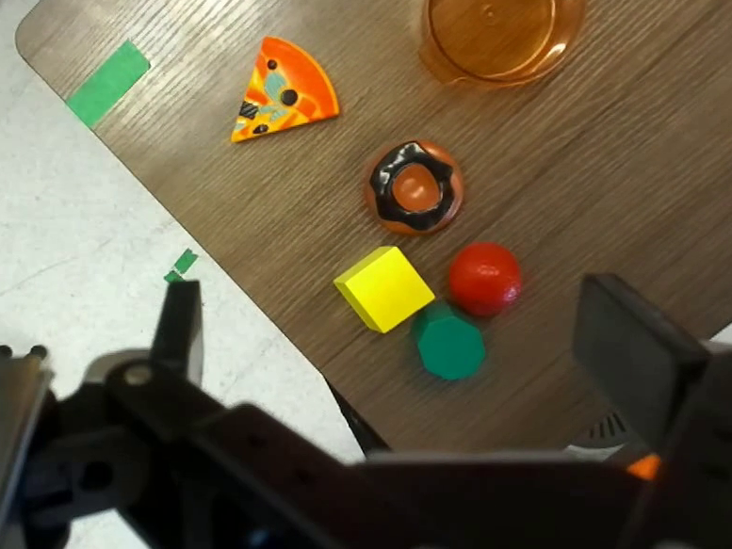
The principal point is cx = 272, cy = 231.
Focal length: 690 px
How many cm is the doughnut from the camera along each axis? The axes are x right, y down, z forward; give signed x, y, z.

[8.9, -2.3, 41.5]

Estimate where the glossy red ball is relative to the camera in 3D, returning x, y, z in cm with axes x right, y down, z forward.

[13.0, 3.1, 40.8]

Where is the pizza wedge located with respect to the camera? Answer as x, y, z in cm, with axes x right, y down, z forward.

[1.4, -8.3, 42.2]

